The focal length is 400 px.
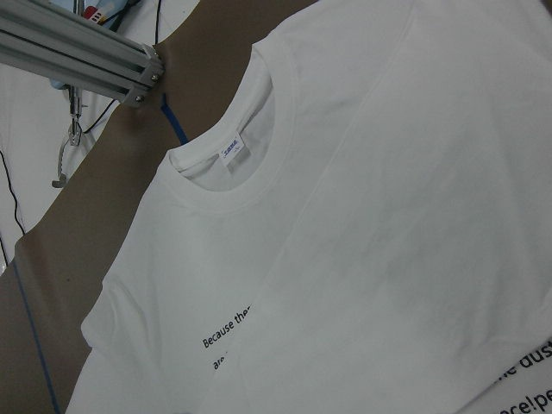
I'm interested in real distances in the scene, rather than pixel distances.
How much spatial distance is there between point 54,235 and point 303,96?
1.413 feet

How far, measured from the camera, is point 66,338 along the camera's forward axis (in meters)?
0.54

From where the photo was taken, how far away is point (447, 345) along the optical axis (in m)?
0.28

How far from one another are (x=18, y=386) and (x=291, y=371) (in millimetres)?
505

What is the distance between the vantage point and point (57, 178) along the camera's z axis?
76.7 centimetres

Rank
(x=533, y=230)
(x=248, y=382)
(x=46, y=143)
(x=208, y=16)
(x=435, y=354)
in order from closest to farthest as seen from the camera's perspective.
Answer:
(x=533, y=230)
(x=435, y=354)
(x=248, y=382)
(x=208, y=16)
(x=46, y=143)

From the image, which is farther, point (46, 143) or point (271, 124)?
point (46, 143)

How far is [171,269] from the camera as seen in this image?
43.6 centimetres

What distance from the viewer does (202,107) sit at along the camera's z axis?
1.397 ft

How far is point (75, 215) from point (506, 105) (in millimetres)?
521

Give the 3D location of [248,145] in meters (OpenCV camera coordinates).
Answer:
(-0.028, -0.059, 0.388)

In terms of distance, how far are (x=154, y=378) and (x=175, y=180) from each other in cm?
21.9

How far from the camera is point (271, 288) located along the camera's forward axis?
1.187 feet

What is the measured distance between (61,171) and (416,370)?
28.01 inches

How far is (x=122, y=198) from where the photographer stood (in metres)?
0.49

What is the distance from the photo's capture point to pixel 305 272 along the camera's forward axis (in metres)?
0.34

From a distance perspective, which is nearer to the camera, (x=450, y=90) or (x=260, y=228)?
(x=450, y=90)

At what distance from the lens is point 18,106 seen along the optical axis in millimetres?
886

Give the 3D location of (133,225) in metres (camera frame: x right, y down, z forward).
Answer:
(-0.172, 0.024, 0.478)

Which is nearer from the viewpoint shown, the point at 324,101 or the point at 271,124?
the point at 324,101

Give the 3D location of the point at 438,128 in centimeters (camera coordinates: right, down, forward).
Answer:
(11.7, -5.6, 28.9)

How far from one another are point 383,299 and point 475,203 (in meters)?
0.10

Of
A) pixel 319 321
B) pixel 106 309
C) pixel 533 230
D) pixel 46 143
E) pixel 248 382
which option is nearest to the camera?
pixel 533 230
